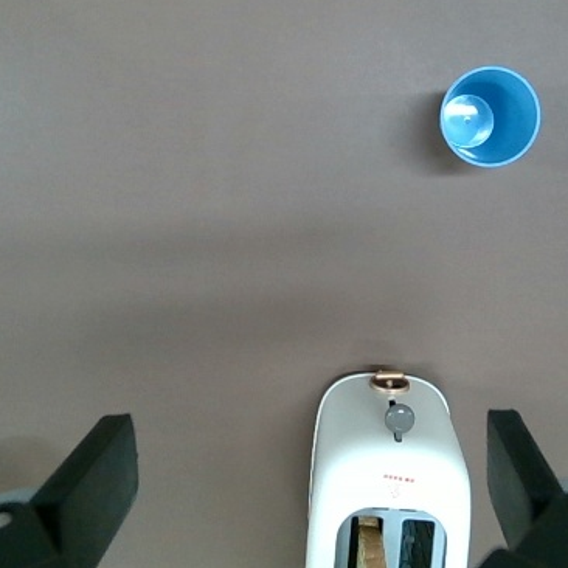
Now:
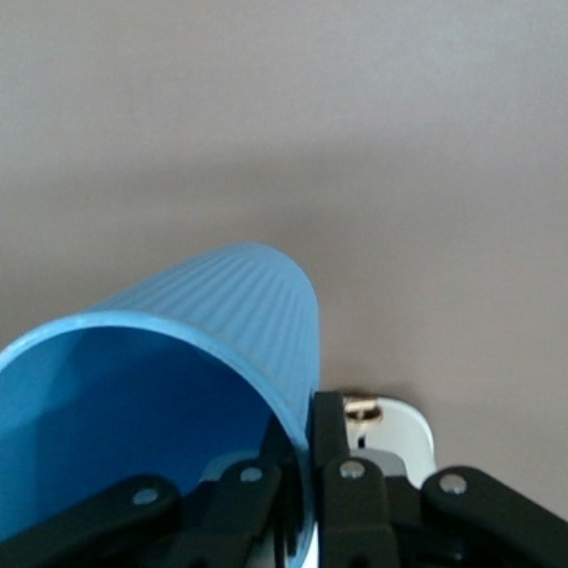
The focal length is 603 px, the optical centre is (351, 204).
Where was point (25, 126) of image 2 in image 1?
[118, 115]
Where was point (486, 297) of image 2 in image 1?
[504, 289]
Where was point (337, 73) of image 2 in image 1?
[388, 87]
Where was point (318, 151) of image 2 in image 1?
[367, 152]
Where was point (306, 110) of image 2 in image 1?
[359, 117]
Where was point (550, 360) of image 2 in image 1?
[557, 351]
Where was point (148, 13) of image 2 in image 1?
[233, 27]
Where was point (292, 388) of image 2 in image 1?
moved
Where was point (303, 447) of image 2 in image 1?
on the gripper
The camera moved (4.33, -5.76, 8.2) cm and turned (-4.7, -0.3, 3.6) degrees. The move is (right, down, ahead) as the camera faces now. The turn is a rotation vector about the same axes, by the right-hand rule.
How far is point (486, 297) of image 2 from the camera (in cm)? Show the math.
Same point in image 1: (504, 289)
Lens distortion: small
Corrected for the turn = (504, 289) rotated by (4.7, 0.3, -3.6) degrees = (510, 229)
Shift in y = 229 − 297 = -68 px
Pixels from centre = 229 − 204 = 25 px
Depth = (focal length × move down − pixels from centre × move ahead) ÷ shift = (603 × (-5.76) − 25 × 8.2) ÷ (-68) = (-3473.28 − 205) ÷ (-68) = -3678.28 ÷ (-68) = 54.1 cm
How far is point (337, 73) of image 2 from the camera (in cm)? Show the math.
Same point in image 1: (388, 87)
Lens distortion: small
Corrected for the turn = (388, 87) rotated by (4.7, 0.3, -3.6) degrees = (383, 32)
Shift in x = 383 − 337 = 46 px
Pixels from centre = 383 − 351 = 32 px
Depth = (focal length × move right − pixels from centre × move ahead) ÷ shift = (603 × 4.33 − 32 × 8.2) ÷ 46 = (2610.99 − 262.4) ÷ 46 = 2348.59 ÷ 46 = 51.1 cm
